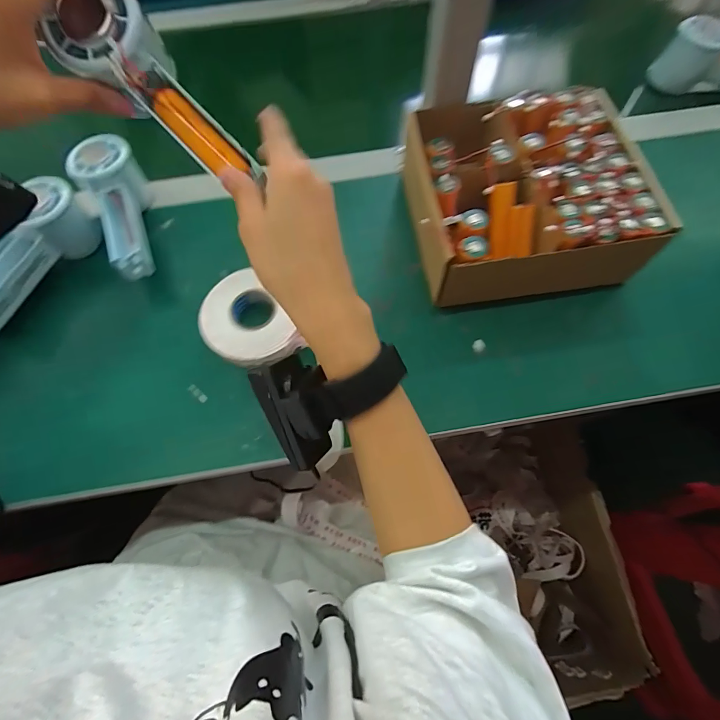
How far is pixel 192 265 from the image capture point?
39.2 centimetres

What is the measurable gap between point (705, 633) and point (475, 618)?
1100 millimetres

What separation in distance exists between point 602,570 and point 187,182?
0.898 metres

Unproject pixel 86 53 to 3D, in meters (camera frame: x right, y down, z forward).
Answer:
(-0.161, -0.180, 0.228)

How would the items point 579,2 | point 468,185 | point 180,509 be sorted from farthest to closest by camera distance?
point 579,2
point 180,509
point 468,185

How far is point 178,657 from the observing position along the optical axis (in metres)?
0.183

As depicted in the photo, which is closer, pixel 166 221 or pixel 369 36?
pixel 166 221

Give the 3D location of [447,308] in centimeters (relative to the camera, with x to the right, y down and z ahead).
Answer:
(8.5, -5.0, 37.6)

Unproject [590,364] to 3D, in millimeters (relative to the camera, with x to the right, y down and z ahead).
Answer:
(208, 4, 350)

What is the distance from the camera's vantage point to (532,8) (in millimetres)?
583

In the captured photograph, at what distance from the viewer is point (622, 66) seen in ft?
2.466

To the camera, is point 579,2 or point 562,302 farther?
point 579,2

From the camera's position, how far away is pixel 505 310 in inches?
14.64

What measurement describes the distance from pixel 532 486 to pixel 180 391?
731mm

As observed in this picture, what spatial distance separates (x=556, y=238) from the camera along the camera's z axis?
31.8 cm

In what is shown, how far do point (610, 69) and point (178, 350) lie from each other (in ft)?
3.102

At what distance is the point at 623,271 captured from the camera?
14.17 inches

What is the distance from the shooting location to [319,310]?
0.216m

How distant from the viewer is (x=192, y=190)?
0.441 m

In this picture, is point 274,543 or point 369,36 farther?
point 369,36

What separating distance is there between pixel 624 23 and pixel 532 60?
18.1 cm

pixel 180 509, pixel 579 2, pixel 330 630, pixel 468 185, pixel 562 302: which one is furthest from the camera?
pixel 579 2

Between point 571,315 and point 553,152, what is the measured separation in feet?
0.486
